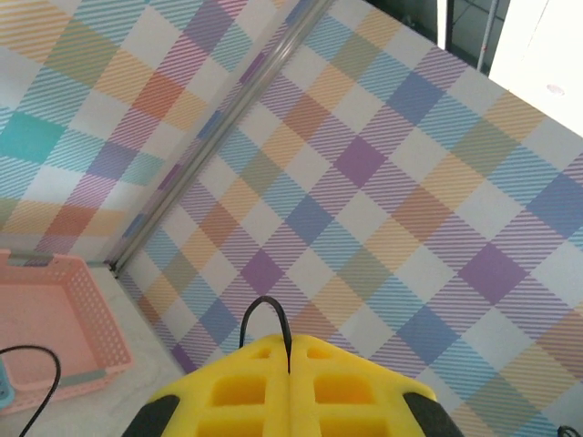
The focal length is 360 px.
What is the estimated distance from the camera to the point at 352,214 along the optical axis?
0.800 meters

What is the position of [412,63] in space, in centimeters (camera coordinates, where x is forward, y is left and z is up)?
(77.0, -27.3, 33.9)

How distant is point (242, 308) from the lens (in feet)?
2.914

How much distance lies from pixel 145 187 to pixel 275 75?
43.4 centimetres

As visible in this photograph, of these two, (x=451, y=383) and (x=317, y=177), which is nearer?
(x=451, y=383)

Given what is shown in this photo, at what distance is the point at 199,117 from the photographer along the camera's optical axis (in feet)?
2.869

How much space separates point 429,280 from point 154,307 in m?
0.720

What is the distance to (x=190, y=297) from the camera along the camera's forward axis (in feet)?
3.115

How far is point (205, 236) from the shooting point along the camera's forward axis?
0.947m

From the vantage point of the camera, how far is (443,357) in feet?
2.330

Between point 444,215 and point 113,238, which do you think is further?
point 113,238

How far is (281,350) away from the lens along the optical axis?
8.1 centimetres

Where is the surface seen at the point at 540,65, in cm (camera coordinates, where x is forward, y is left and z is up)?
(243.8, -175.2, 106.6)

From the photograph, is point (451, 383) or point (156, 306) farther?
point (156, 306)

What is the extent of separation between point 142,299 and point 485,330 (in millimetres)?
856

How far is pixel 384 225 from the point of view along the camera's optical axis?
771mm

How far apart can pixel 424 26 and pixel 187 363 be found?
16.231 feet
